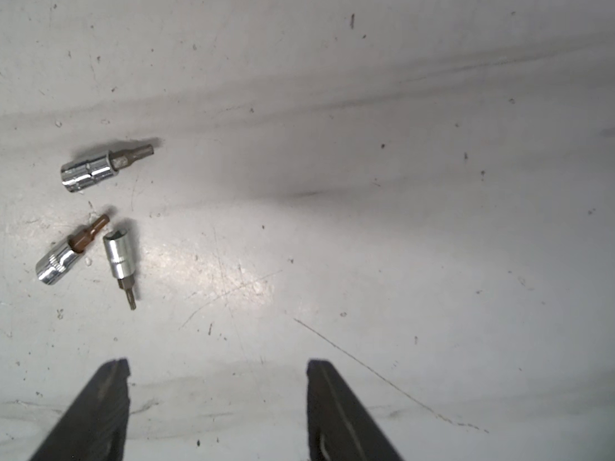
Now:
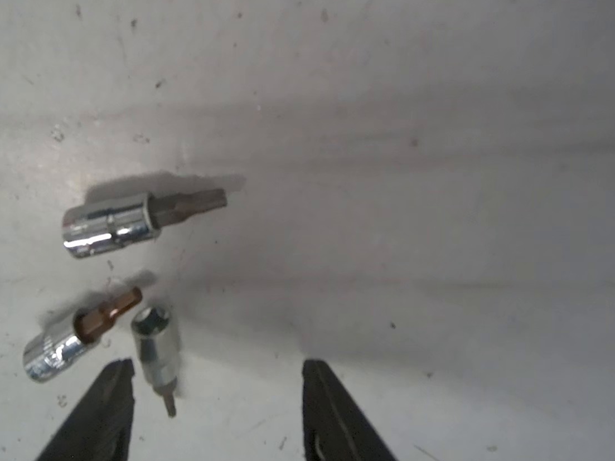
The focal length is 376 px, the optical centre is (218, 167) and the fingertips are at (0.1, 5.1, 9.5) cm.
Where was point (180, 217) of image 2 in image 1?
[128, 162]
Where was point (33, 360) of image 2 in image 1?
[41, 273]
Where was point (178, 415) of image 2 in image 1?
[138, 312]
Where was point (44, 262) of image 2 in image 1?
[49, 207]
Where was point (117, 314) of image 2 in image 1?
[95, 233]
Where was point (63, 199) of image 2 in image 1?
[61, 162]
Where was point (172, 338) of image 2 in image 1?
[129, 245]
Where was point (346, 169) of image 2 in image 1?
[218, 128]
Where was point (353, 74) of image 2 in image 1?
[213, 76]
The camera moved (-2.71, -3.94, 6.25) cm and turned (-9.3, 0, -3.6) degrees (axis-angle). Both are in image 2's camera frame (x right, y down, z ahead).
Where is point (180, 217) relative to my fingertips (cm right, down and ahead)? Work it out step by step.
Match in image 1: (128, 162)
Lens distortion: small
With the camera's turn undone = (128, 162) rotated by (9.3, 0, 3.6) degrees = (129, 95)
Parallax in y = 95 - 217 = -122 px
Pixels from centre = 95 - 167 = -72 px
Depth = (focal length * move down - pixels from centre * move ahead) / parallax = (376 * (-3.94) - (-72) * 6.25) / (-122) = (-1481.44 - (-450)) / (-122) = -1031.44 / (-122) = 8.5 cm
Right of the camera = (x - centre x) * depth / focal length = (180 - 218) * 8.5 / 376 = -0.9 cm
Down from the camera = (y - centre y) * depth / focal length = (217 - 167) * 8.5 / 376 = 1.1 cm
Offset = (right, down, depth) - fingertips = (-0.9, 1.1, 8.5) - (0.1, 5.1, 9.5) = (-1.0, -4.0, -1.0) cm
Would closing now pinch that exact spot? no
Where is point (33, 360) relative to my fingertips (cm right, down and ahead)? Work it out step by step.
Match in image 1: (41, 273)
Lens distortion: small
With the camera's turn undone = (41, 273) rotated by (9.3, 0, 3.6) degrees = (42, 199)
Parallax in y = 199 - 360 = -161 px
Pixels from centre = 199 - 167 = 32 px
Depth = (focal length * move down - pixels from centre * move ahead) / parallax = (376 * (-3.94) - 32 * 6.25) / (-161) = (-1481.44 - 200) / (-161) = -1681.44 / (-161) = 10.4 cm
Right of the camera ≈ -5.1 cm
Down from the camera ≈ 5.0 cm
Offset = (right, down, depth) - fingertips = (-5.1, 5.0, 10.4) - (0.1, 5.1, 9.5) = (-5.2, -0.1, 0.9) cm
Would closing now pinch that exact spot? no
